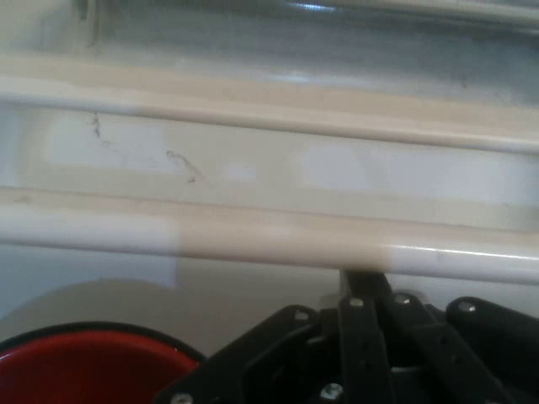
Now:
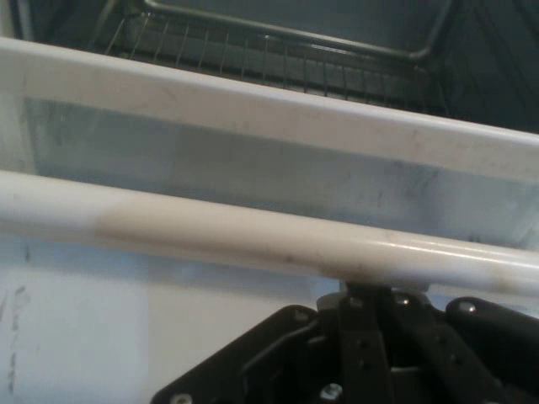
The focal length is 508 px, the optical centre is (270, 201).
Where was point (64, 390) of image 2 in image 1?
[150, 137]
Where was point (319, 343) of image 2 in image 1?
moved
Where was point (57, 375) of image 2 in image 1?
[141, 125]
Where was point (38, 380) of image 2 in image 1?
[122, 129]
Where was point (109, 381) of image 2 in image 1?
[194, 130]
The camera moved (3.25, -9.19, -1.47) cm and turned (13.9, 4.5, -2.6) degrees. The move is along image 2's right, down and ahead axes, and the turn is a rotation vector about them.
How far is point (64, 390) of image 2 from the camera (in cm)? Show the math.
Match in image 1: (150, 137)
Lens distortion: small
Without the rotation = (150, 137) rotated by (-13.9, -4.5, 2.6) degrees = (107, 254)
Parallax in y = 254 - 390 = -136 px
Pixels from centre = 254 - 201 = 53 px
Depth = (focal length · move down - pixels from centre · move ahead) / parallax = (508 · (-9.19) - 53 · (-1.47)) / (-136) = (-4668.52 - (-77.91)) / (-136) = -4590.61 / (-136) = 33.8 cm
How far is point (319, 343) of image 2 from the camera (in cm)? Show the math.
Match in image 1: it moved, so can't triangulate
Estimated depth ≈ 12.9 cm
